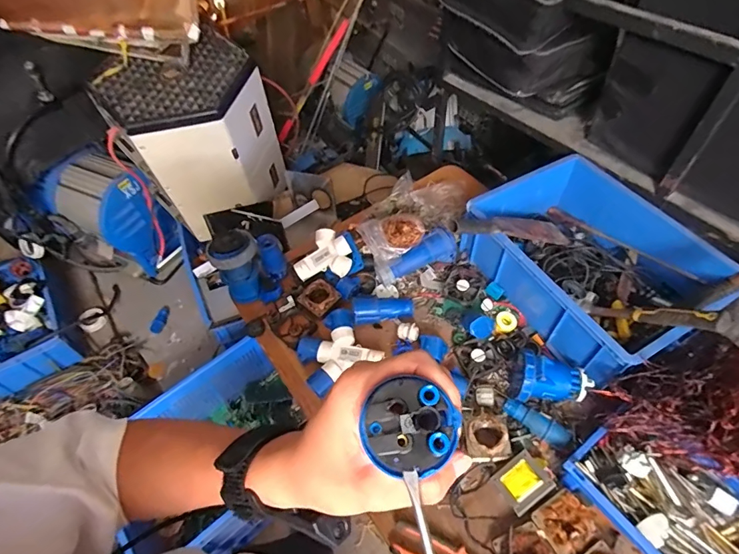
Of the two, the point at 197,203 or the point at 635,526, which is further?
the point at 197,203

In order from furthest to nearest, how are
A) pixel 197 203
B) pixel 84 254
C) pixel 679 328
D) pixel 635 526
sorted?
1. pixel 84 254
2. pixel 197 203
3. pixel 679 328
4. pixel 635 526

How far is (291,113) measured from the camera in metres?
1.82

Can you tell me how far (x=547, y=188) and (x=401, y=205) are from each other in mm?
404

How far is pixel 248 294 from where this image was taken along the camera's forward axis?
41.45 inches

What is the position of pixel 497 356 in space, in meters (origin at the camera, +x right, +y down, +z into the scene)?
(0.285, 0.176, 0.922)

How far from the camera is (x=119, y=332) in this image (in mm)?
1844

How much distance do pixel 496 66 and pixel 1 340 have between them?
1932mm

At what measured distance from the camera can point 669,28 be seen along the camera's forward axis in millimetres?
789

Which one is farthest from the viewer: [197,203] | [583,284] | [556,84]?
[197,203]

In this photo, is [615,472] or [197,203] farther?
[197,203]

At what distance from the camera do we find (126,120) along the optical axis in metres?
1.20

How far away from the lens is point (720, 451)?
0.68 metres

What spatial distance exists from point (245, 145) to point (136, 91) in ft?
1.13

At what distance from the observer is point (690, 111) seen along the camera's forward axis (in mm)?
874

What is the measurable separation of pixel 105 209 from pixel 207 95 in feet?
2.44

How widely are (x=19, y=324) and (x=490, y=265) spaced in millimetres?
1716

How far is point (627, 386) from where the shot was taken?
72.9cm

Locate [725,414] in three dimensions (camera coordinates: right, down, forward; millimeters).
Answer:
(564, 218, 654)

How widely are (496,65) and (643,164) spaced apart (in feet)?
1.50

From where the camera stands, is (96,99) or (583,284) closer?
(583,284)

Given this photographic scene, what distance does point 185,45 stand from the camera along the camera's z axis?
1299mm

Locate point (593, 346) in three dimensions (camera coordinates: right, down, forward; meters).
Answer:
(0.435, 0.135, 0.805)
